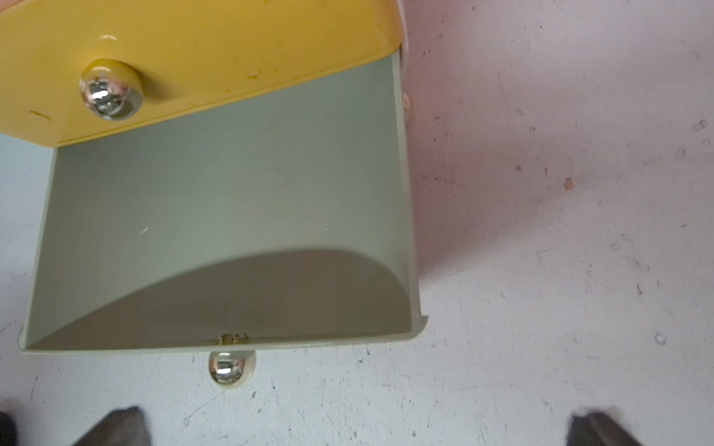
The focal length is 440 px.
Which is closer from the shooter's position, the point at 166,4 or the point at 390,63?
the point at 166,4

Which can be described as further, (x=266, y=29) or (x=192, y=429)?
(x=192, y=429)

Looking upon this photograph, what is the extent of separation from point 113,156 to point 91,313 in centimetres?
8.9

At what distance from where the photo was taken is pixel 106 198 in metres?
0.273

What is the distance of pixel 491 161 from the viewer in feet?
0.809

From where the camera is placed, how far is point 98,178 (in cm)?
27.1

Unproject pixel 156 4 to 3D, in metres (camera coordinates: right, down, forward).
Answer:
(-0.067, -0.069, 0.143)

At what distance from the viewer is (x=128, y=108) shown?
0.585 ft

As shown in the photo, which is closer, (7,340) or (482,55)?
(482,55)

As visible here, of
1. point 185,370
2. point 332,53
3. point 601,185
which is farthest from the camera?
point 185,370

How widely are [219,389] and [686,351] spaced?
26.1cm

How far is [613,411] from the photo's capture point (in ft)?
0.672

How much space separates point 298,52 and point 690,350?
209 mm

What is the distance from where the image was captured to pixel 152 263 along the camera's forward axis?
281 mm

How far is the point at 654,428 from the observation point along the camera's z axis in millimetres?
197

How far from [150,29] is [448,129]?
168 mm

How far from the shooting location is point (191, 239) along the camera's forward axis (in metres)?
0.288

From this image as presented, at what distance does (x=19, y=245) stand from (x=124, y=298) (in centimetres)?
22.6

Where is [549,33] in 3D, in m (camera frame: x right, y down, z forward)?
(0.112, -0.103, 0.244)

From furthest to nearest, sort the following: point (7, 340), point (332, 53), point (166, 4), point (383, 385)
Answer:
1. point (7, 340)
2. point (383, 385)
3. point (332, 53)
4. point (166, 4)

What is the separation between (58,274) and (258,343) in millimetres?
145

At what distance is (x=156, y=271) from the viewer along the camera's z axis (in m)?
0.281

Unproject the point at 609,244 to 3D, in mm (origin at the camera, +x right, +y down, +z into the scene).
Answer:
(125, 9, 215)
